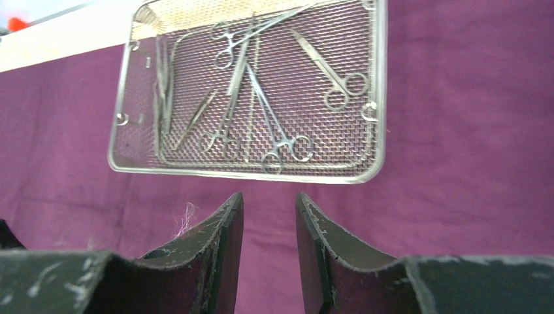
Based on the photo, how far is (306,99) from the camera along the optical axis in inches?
13.66

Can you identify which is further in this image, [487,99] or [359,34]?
[359,34]

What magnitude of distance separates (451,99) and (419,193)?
101 mm

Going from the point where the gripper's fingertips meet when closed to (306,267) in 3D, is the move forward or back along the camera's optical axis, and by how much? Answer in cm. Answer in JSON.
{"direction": "back", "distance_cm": 4.9}

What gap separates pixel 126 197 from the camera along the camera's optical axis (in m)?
0.448

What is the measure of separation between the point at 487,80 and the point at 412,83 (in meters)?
0.068

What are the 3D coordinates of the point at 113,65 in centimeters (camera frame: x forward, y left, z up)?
(51.8, 30.3, 17.2)

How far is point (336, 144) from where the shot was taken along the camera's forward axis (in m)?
0.323

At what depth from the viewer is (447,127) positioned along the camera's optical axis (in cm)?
28.2

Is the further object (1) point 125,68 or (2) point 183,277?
(1) point 125,68

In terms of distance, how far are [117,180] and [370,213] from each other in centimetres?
39.9

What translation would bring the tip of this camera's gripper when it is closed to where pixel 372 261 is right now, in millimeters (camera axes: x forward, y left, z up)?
(-81, -27, -4)

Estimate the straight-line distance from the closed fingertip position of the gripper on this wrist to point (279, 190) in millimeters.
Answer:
196

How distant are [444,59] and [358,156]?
134 millimetres

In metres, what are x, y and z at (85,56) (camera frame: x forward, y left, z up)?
(0.560, 0.386, 0.205)

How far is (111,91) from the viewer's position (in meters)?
0.508

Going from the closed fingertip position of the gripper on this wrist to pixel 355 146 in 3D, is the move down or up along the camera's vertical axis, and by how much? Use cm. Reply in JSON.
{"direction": "up", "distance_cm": 3.4}

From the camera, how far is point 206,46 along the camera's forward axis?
42.9cm

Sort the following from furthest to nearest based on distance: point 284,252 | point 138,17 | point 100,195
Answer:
point 100,195, point 138,17, point 284,252

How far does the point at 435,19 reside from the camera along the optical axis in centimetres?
30.4

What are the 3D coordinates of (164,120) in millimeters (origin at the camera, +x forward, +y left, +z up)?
(436, 175, 59)

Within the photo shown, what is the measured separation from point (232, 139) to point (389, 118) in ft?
0.642

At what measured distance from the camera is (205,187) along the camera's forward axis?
1.278 ft

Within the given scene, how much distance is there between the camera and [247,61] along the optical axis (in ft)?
1.282

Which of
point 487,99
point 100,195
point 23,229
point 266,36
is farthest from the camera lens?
point 23,229

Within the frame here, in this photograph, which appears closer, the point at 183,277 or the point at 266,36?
the point at 183,277

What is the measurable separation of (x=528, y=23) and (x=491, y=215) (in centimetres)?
18.8
